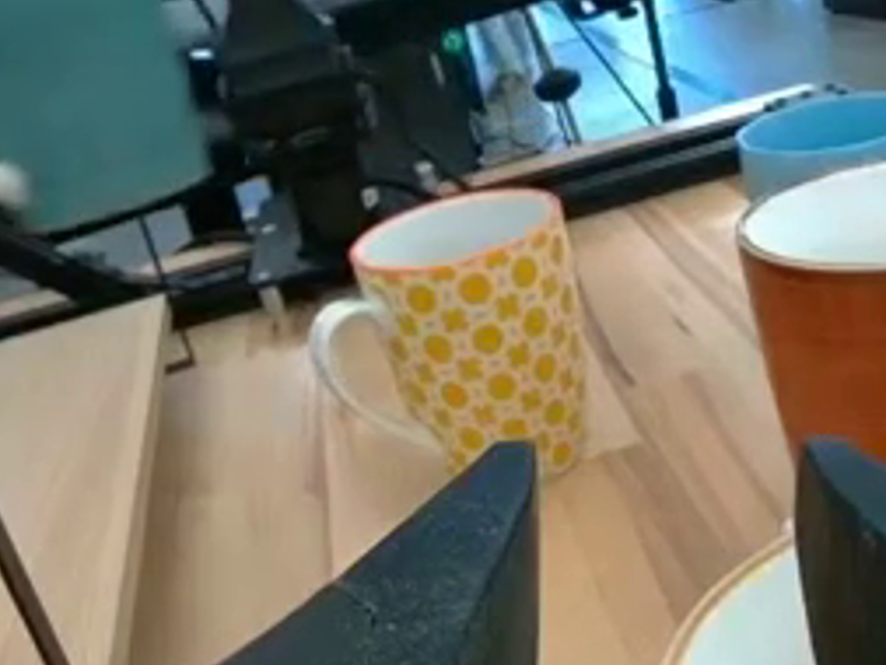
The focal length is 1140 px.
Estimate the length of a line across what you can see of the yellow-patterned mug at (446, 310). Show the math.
Real size ≈ 10.8 cm
Edge pixels: (446, 201), (446, 453)
Size in pixels = 453 − 201 = 252 px
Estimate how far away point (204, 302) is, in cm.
73.8
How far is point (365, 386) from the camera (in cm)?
58.7
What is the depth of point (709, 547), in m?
0.40
